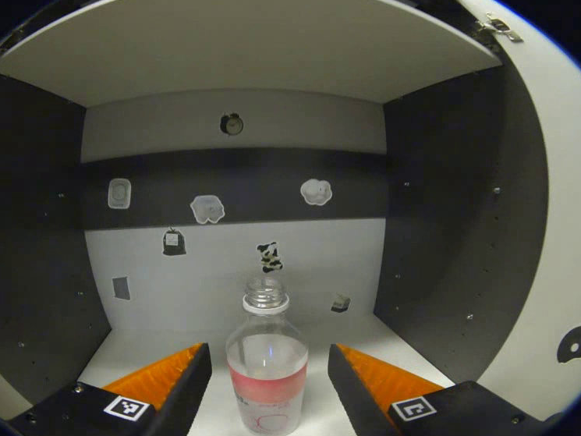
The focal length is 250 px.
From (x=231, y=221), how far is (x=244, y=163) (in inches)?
3.75

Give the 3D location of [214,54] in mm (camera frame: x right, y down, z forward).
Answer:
(-78, -208, 209)

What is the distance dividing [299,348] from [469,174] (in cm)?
26.1

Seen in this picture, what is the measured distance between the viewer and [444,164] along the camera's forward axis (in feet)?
0.863

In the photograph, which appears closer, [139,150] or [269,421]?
[269,421]

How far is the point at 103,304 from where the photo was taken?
30.6 cm

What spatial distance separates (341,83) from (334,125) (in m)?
0.080

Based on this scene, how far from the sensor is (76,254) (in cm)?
25.6

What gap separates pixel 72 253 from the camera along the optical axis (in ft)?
0.806

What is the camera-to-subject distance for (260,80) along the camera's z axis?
11.79 inches

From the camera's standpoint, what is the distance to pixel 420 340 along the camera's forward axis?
0.937 ft

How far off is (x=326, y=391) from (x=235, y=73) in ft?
1.515

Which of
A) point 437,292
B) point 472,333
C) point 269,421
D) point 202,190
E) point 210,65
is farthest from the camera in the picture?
point 202,190

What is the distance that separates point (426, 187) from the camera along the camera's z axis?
0.300 metres

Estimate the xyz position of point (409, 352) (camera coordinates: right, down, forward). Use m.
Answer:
(0.183, 0.220, 0.291)

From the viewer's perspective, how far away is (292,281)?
37.7cm

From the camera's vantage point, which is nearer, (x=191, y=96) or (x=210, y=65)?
(x=210, y=65)

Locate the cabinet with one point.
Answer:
[8, 212]
